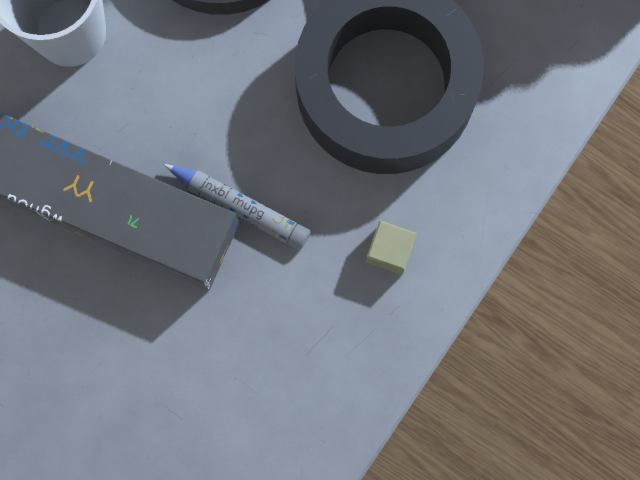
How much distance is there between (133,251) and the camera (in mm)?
881

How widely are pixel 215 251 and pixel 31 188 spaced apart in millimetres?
119

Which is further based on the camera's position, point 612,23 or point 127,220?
point 612,23

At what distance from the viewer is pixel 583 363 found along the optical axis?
69.45 inches

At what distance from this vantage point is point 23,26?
0.905 m

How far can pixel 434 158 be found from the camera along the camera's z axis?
36.21 inches

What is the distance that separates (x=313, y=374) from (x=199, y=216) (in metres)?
0.123

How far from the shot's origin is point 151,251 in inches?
34.69

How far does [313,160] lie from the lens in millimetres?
928

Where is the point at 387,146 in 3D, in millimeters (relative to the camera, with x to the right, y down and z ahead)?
(41, -57, 880)

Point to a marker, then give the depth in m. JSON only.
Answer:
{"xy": [242, 206], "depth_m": 0.909}

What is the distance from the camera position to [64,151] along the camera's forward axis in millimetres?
891

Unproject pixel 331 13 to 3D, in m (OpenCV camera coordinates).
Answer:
(0.007, -0.139, 0.893)

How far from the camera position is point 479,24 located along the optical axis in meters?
0.942

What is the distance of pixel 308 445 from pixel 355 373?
53mm

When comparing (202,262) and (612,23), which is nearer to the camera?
(202,262)

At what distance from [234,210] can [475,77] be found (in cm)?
17.1
